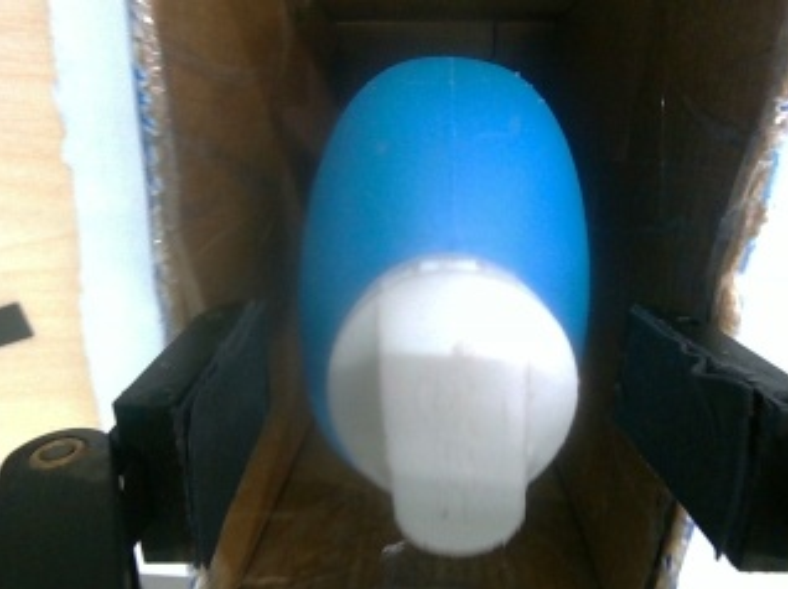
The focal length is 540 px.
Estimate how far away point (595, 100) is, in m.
0.16
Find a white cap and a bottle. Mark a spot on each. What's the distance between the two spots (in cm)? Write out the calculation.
White cap: at (454, 365), depth ~ 6.3 cm
Bottle: at (442, 266), depth ~ 6.7 cm
Gap in the image plane ~ 1.2 cm
Depth gap = 6.7 - 6.3 = 0.4 cm
Straight-line distance = sqrt(gap in the image plane**2 + depth gap**2) = sqrt(1.2**2 + 0.4**2) = 1.3 cm
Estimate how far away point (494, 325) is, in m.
0.06
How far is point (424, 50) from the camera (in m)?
0.23
